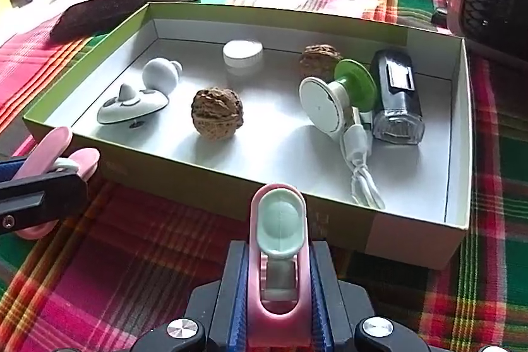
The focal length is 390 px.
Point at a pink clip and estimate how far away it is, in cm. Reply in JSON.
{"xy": [278, 320], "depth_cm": 9.8}
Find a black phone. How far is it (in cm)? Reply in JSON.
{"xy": [106, 12], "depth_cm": 34.8}
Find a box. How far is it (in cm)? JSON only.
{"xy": [190, 174], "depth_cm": 16.7}
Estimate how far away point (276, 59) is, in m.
0.272
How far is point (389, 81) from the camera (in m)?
0.212
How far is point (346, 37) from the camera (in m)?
0.251
